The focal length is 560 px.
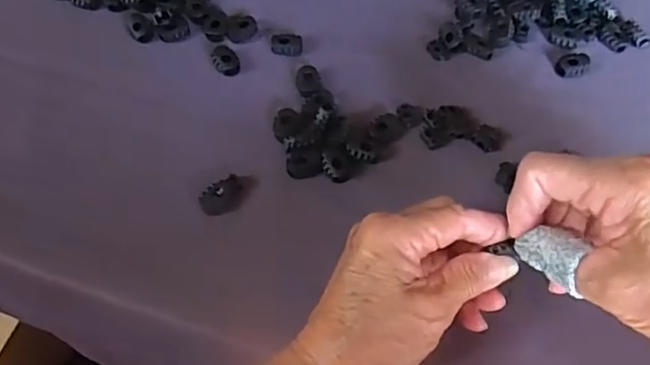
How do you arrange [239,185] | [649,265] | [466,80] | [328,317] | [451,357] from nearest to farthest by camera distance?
1. [649,265]
2. [328,317]
3. [451,357]
4. [239,185]
5. [466,80]

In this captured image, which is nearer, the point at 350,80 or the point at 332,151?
the point at 332,151

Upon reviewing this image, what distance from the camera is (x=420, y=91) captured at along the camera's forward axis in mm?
390

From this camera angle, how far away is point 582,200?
0.248 m

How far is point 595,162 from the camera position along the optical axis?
0.242 metres

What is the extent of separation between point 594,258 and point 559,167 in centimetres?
4.2

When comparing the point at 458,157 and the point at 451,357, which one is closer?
the point at 451,357

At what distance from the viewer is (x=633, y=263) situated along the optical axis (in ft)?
0.763

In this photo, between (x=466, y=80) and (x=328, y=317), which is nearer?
(x=328, y=317)

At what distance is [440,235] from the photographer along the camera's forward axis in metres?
0.276

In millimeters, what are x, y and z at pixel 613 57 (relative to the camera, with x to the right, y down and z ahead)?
(204, -88, 399)

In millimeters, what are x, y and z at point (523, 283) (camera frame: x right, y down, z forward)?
(107, 54, 304)

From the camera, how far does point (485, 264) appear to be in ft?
0.940

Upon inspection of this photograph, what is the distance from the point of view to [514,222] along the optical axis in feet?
0.909

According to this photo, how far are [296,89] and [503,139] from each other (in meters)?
0.142

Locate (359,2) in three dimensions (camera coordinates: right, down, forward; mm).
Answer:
(26, -138, 431)

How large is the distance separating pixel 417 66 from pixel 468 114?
55 mm

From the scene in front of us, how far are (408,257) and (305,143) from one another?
118 millimetres

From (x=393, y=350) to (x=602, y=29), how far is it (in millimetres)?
297

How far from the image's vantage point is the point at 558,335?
11.87 inches

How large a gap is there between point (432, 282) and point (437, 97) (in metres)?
0.160

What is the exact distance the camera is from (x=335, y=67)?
0.400 m

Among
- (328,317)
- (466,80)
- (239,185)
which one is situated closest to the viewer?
(328,317)
